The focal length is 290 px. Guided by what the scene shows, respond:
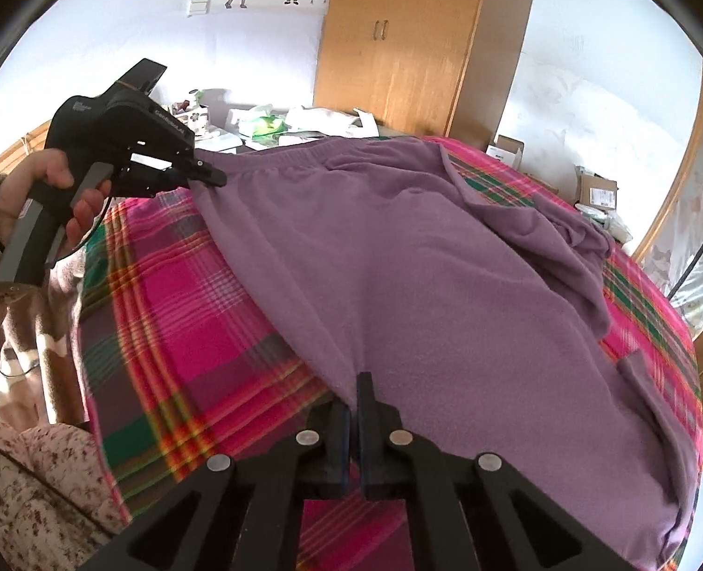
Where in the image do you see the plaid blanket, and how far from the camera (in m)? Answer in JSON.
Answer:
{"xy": [180, 314], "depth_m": 0.177}

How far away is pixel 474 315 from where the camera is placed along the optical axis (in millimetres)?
170

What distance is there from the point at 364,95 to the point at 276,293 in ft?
4.296

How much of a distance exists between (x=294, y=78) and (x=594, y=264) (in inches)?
61.22

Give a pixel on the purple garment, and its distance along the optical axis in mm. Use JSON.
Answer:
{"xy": [403, 268], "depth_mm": 200}

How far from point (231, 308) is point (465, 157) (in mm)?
559

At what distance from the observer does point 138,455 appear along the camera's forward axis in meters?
0.102

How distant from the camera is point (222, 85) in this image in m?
0.997

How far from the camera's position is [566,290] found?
0.696 feet

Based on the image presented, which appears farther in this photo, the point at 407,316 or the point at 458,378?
the point at 407,316

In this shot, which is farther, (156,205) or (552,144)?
(552,144)

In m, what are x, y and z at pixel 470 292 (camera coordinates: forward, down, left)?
(0.182, 0.004, -0.080)

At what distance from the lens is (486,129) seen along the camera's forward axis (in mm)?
1181

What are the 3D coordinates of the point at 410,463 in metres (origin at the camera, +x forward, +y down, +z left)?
(0.065, 0.048, -0.016)

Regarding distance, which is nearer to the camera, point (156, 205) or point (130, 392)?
point (130, 392)

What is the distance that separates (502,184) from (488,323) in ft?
1.379

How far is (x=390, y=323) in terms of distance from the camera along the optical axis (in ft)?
0.552

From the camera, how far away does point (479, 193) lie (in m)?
0.398

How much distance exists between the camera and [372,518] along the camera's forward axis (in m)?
0.102
